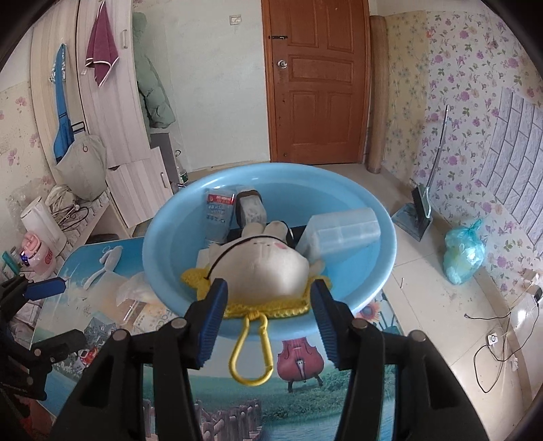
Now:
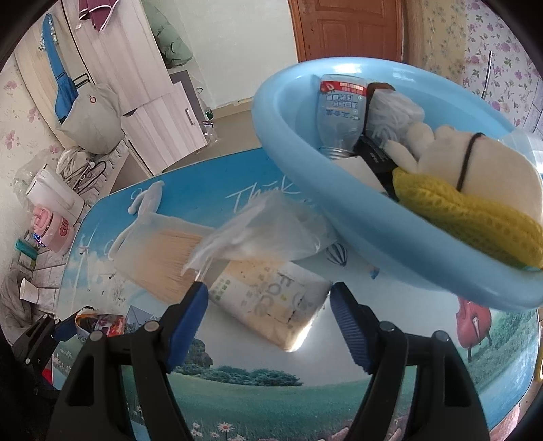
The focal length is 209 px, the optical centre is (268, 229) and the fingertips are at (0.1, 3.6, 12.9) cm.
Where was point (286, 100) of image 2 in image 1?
[175, 216]
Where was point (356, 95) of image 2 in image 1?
[225, 205]
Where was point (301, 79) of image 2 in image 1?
[195, 193]
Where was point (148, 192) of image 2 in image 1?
[112, 252]
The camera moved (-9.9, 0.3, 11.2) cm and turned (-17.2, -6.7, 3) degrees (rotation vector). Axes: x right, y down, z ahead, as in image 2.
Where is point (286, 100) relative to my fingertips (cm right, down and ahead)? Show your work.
Same point in image 1: (175, 216)
Lens distortion: too large to triangulate
Depth ≈ 11.8 cm
Right of the camera ≈ 1.2 cm
Down from the camera ≈ -8.5 cm
Offset = (right, down, depth) - fingertips = (1.2, -8.5, 11.8) - (0.1, 3.6, 12.9) = (1.1, -12.1, -1.1) cm
Is that point where the fingertips would close? no
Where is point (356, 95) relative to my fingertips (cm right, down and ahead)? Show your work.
Same point in image 1: (225, 205)
Lens distortion: too large to triangulate
Depth ≈ 13.2 cm
Right of the camera ≈ 7.1 cm
Down from the camera ≈ -10.8 cm
Offset = (right, down, depth) - fingertips = (7.1, -10.8, 13.2) - (0.1, 3.6, 12.9) = (7.0, -14.4, 0.3) cm
Is that point where the fingertips would close? no
